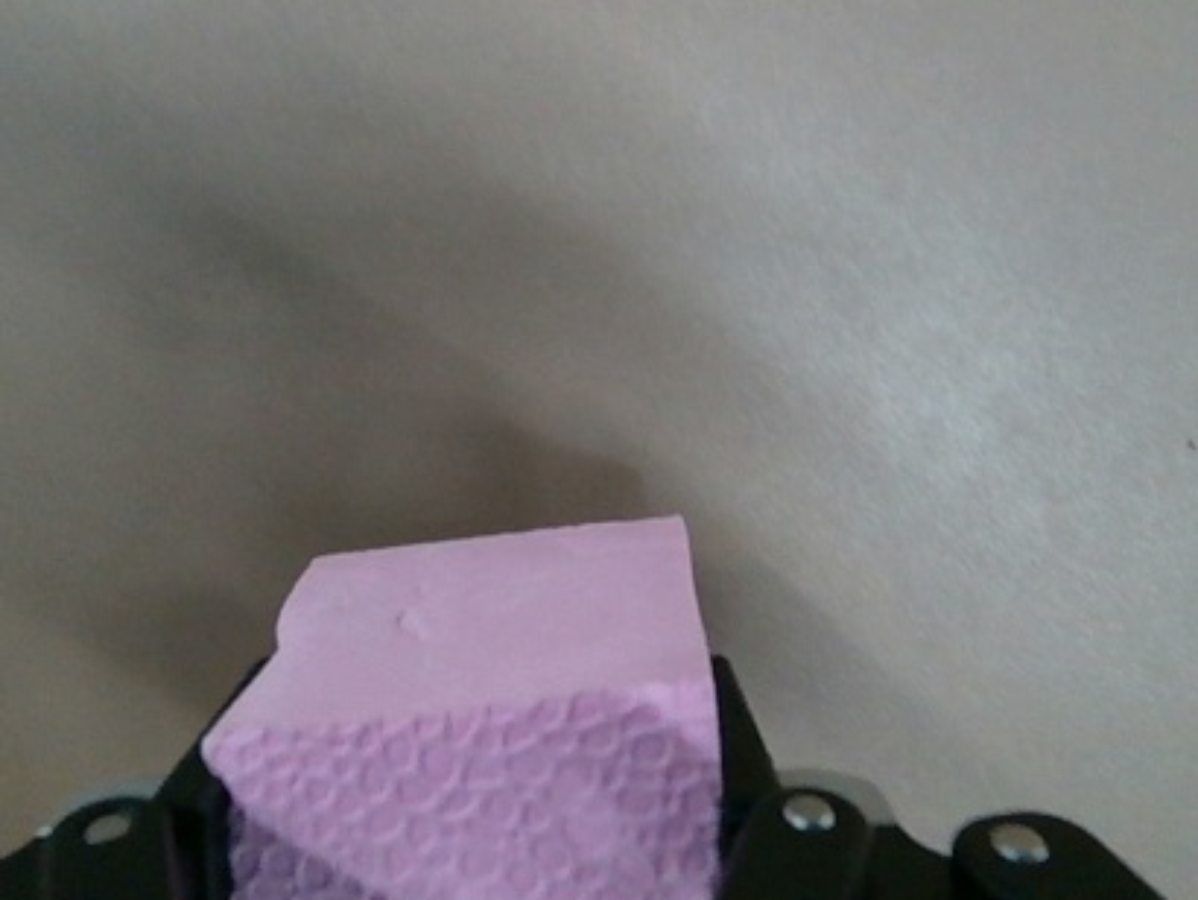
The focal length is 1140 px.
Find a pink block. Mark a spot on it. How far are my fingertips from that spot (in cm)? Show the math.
Where the fingertips would meet: pixel (493, 705), depth ≈ 16.4 cm
Pink block: pixel (466, 758), depth ≈ 11.8 cm
Ahead = object depth - fingertip depth = 11.8 - 16.4 = -4.6 cm
Right of the fingertips ≈ 0.0 cm
Down from the fingertips ≈ -1.1 cm
Distance = √(ahead² + right² + down²) = √((-4.6)² + 0.0² + (-1.1)²) = 4.7 cm
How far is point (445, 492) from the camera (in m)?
0.200
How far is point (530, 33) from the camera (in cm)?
19.7
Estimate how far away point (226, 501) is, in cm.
20.3
